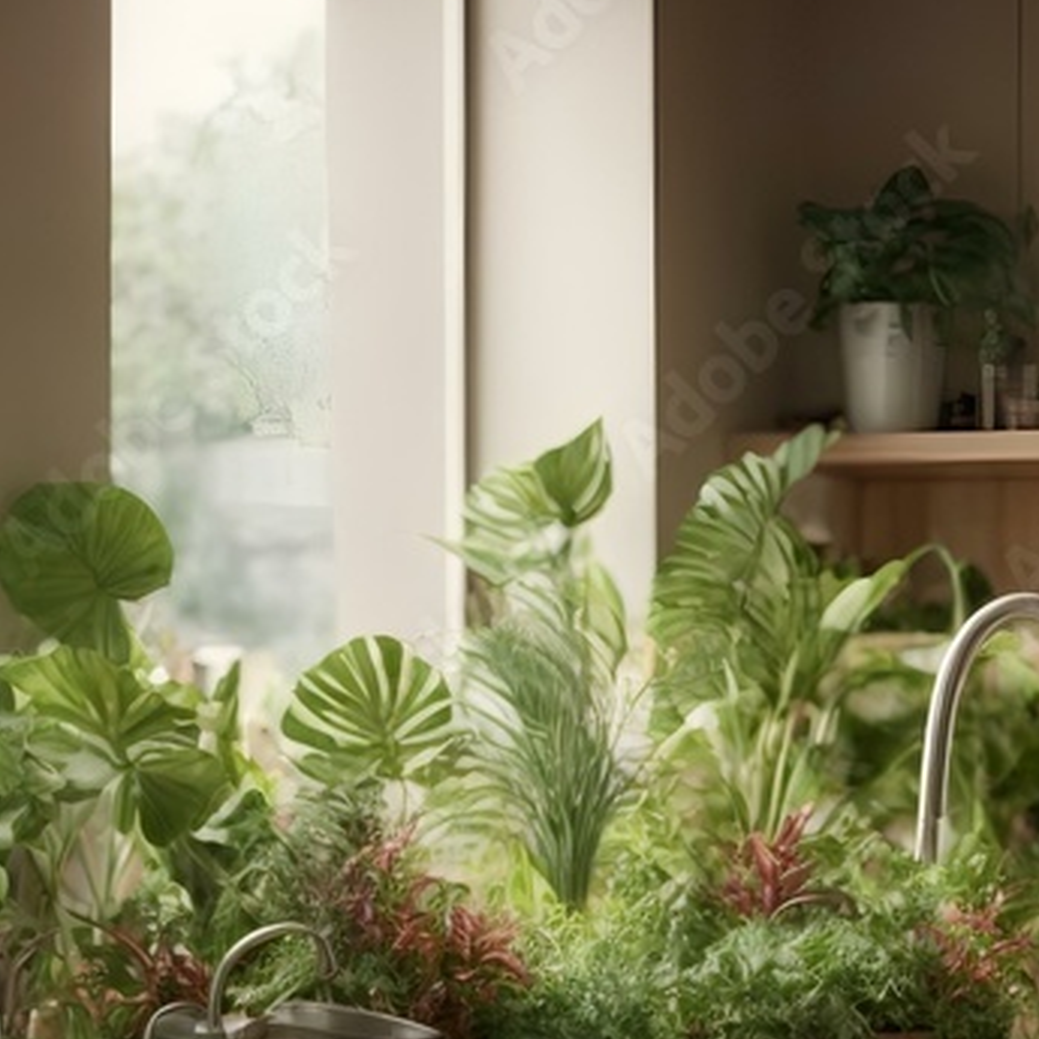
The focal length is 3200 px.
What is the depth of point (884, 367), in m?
5.488
